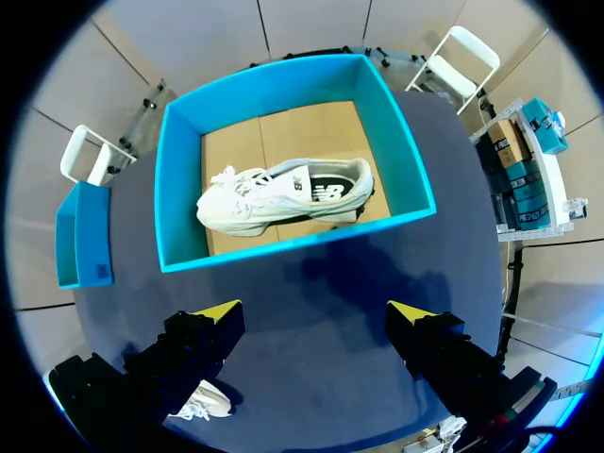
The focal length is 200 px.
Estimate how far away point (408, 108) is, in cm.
37.8
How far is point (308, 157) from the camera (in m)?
0.361
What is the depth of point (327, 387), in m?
0.325
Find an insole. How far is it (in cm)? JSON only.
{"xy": [327, 188], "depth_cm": 31.2}
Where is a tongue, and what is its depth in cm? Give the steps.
Location: (293, 184)
Edge pixels: (271, 183), (310, 183)
Apparent size = 310 - 271 = 39 px
Physical size ≈ 5.3 cm
Distance = focal length · physical size / apparent size = 200 · 5.3 / 39 = 27.2 cm
